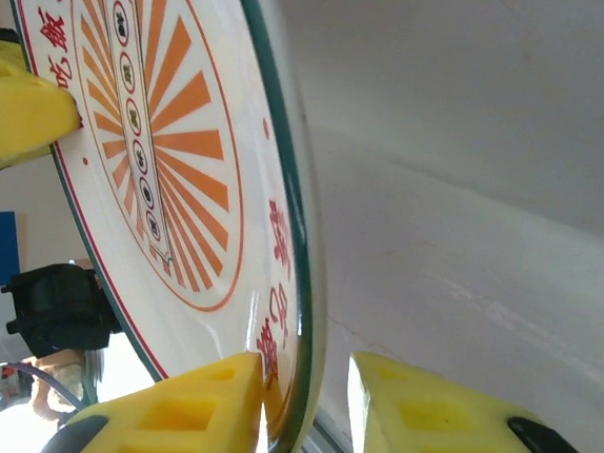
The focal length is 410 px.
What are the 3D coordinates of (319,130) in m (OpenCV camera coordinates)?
(0.011, -0.059, 0.254)

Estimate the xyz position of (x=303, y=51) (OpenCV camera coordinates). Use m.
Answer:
(0.001, -0.109, 0.257)

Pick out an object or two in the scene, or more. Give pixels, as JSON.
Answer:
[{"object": "plate", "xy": [177, 161]}]

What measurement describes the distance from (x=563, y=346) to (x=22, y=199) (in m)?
0.737

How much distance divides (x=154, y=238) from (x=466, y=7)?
0.521 feet

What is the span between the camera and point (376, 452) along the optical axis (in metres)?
0.062

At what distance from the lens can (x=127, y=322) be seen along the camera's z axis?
0.185 meters

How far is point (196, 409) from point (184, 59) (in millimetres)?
81

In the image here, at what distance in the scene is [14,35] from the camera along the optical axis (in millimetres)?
198

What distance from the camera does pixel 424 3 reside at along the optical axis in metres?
0.188

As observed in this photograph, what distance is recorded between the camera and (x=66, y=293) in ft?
1.354

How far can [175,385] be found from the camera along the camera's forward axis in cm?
7.5

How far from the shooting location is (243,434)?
6.7cm

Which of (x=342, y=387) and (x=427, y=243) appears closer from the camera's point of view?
(x=427, y=243)

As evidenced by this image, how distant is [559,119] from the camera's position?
150 mm

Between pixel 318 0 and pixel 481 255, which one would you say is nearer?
pixel 481 255

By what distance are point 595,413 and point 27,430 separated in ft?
3.405

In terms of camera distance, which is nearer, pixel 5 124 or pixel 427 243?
pixel 5 124
